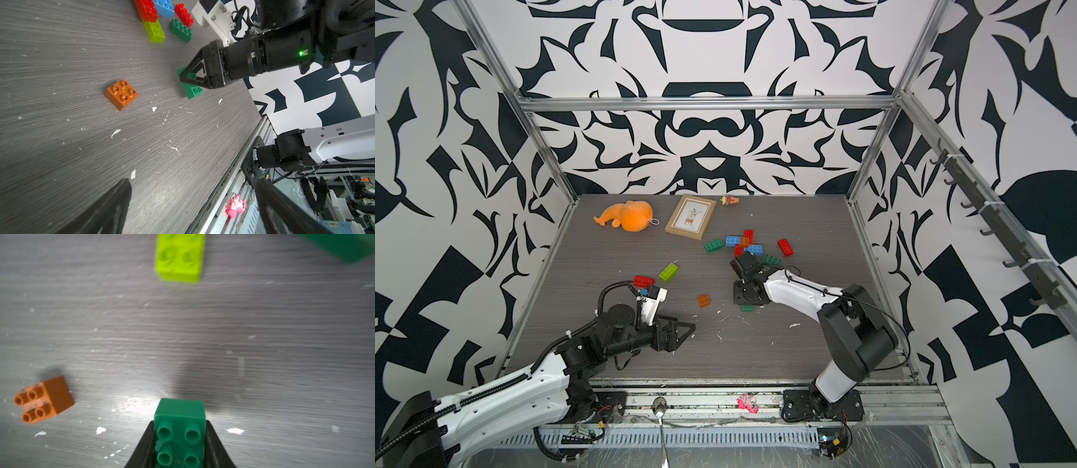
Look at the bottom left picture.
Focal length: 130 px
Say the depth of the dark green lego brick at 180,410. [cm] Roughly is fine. Its depth is about 8 centimeters.
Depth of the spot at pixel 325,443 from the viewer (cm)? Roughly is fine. Around 11 centimeters.
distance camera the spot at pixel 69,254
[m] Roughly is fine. I'd estimate 0.12 meters.
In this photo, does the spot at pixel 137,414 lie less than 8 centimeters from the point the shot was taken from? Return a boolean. False
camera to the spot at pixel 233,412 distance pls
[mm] Its depth is about 118 millimeters.
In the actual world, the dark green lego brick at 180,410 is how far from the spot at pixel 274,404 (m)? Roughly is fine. I get 0.09 meters.
